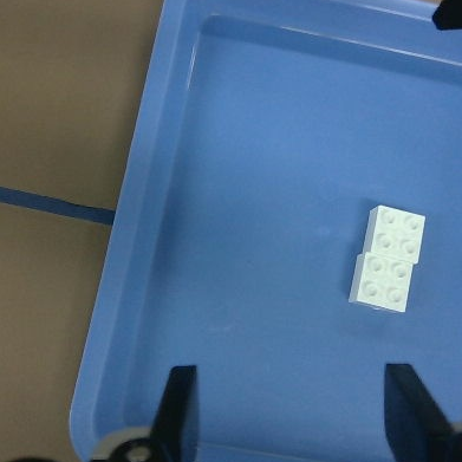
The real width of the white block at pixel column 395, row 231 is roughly 1.5 inches.
